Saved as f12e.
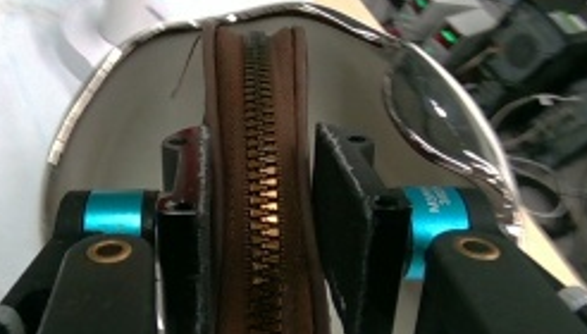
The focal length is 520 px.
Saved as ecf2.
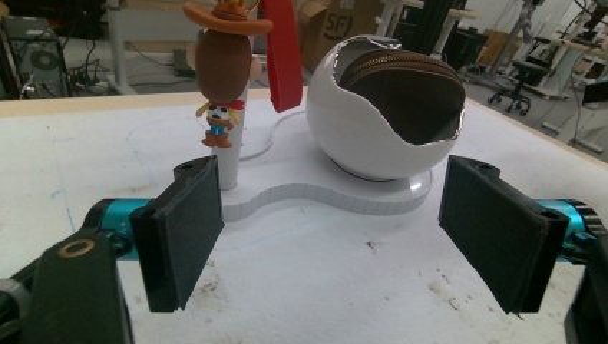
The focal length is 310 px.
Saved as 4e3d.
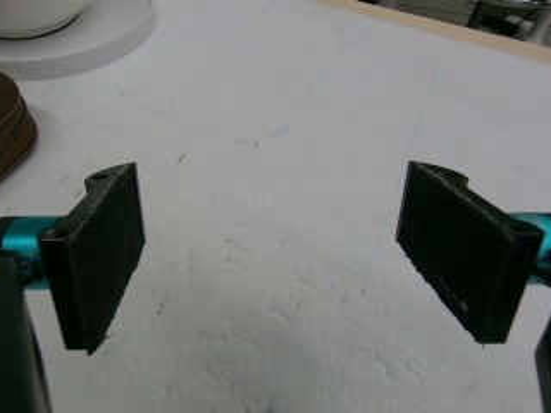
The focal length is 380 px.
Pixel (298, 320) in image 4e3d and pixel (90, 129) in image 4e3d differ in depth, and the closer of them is pixel (298, 320) in image 4e3d.
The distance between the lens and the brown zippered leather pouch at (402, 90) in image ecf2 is 24 centimetres.
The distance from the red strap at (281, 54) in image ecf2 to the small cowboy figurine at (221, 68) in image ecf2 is 5 centimetres.
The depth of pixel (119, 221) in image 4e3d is 9 centimetres.
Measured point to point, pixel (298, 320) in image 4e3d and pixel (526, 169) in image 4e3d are 17 centimetres apart.
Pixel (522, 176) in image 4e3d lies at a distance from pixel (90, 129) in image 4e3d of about 25 centimetres.
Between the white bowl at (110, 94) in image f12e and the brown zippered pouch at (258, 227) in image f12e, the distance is 8 centimetres.
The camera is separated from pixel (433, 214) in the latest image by 10 centimetres.
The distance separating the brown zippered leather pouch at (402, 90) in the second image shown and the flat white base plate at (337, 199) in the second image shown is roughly 10 centimetres.
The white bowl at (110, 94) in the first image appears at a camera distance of 15 centimetres.
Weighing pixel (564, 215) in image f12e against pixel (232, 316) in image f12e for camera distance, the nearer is pixel (232, 316) in image f12e.
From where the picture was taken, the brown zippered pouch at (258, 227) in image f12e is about 10 centimetres away.
